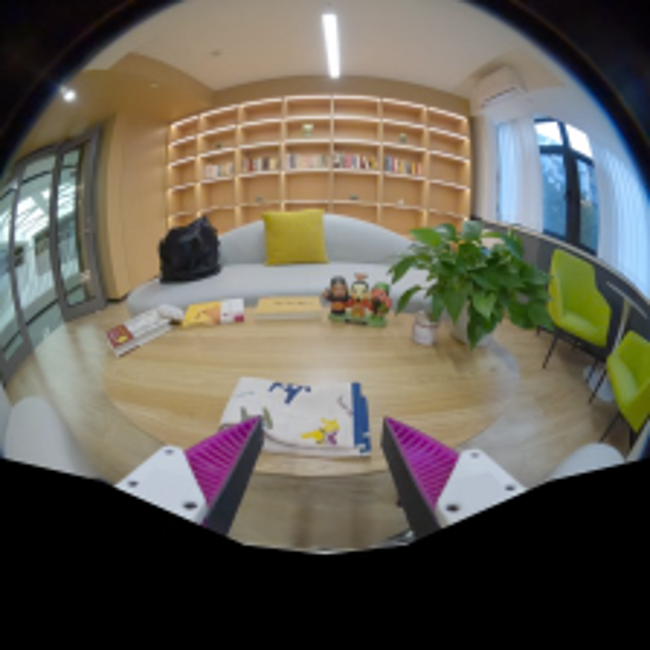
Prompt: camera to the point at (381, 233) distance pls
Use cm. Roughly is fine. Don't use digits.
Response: One hundred seventy centimetres.

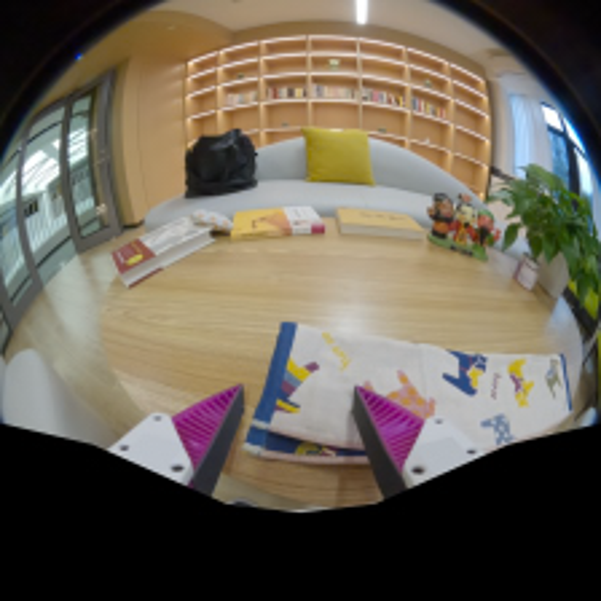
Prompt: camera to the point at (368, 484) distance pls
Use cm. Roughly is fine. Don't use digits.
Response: Fourteen centimetres.

